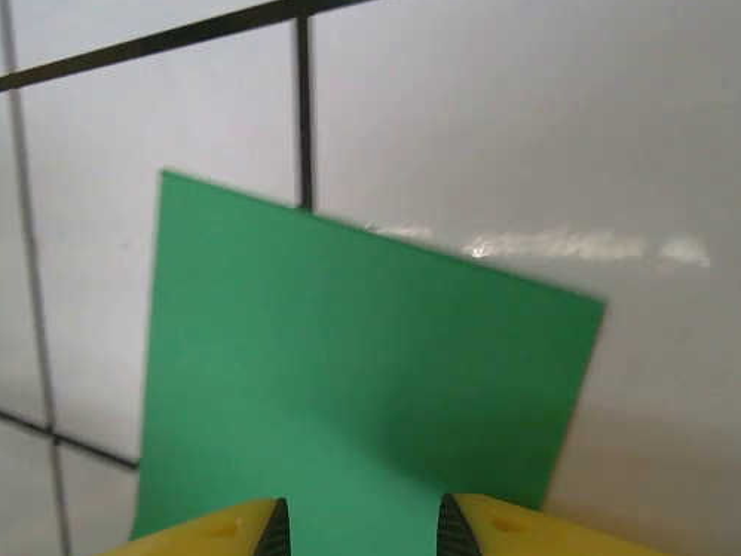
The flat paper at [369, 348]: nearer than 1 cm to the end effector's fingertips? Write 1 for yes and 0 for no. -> 0
